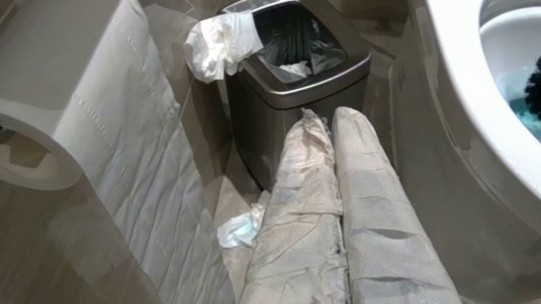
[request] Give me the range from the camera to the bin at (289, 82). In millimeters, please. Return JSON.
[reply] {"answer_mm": 665}
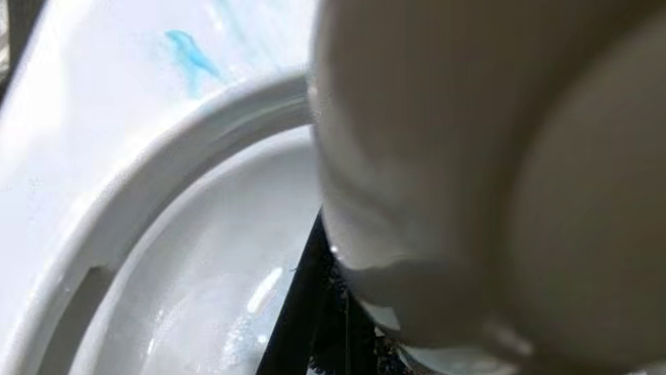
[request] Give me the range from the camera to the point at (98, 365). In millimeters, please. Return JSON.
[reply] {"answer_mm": 322}
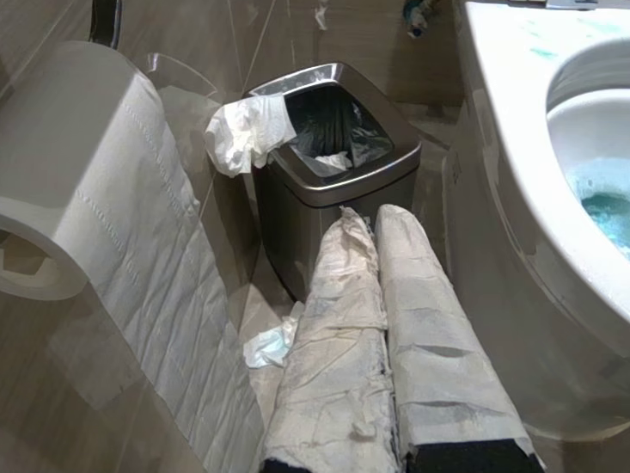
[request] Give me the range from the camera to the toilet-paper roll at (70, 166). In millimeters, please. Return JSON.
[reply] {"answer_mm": 222}
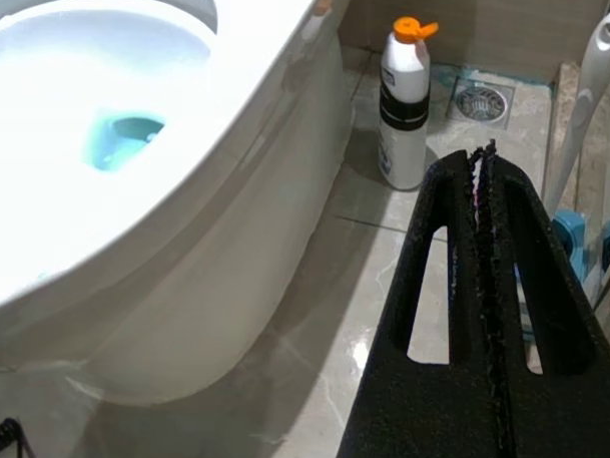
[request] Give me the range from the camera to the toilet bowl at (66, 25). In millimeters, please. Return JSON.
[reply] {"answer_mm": 685}
